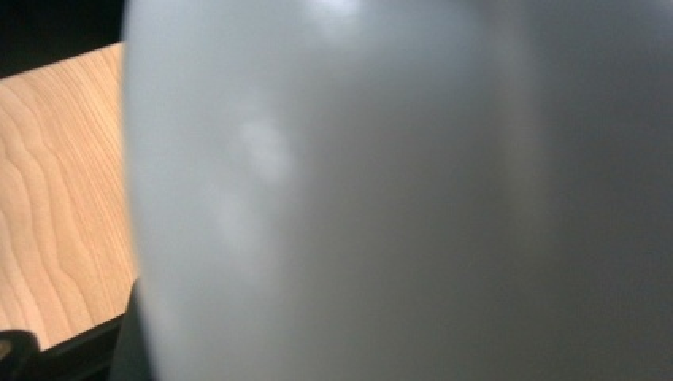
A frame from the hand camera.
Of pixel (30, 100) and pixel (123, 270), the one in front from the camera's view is pixel (123, 270).
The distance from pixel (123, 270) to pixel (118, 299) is 19 millimeters.
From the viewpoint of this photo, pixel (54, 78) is 352 millimeters away.
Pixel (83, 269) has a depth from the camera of 224 millimeters.
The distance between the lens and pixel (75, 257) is 229 millimeters.
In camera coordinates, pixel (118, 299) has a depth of 212 millimeters.
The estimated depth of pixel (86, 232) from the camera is 241 millimeters.
